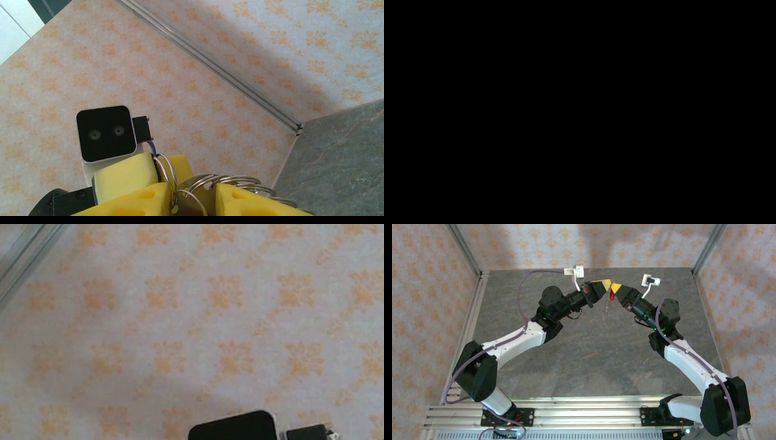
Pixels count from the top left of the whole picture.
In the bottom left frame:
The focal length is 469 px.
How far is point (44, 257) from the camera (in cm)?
70.8
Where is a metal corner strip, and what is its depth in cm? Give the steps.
Position in the image: (24, 270)
Endpoints: (16, 241), (40, 260)
Size in pixels = √((40 − 16)² + (260 − 241)²) = 31 px
Real size ≈ 4.3 cm
Depth = focal length × real size ÷ size in pixels = 469 × 4.3 ÷ 31 = 65.1 cm
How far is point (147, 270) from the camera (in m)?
0.677
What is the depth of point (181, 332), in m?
0.664
